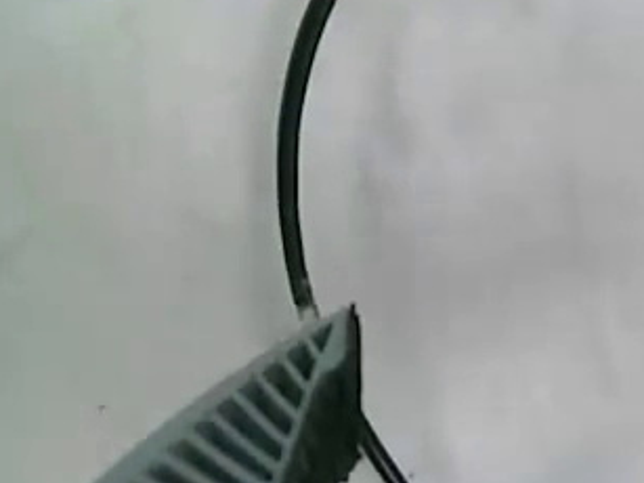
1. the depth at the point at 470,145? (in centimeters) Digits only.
15.5
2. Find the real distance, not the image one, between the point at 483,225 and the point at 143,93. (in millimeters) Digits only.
64
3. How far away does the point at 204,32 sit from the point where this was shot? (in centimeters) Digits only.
16.5
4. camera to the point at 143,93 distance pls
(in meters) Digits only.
0.169
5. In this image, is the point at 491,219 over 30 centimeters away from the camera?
no
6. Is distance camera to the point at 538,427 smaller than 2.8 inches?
no
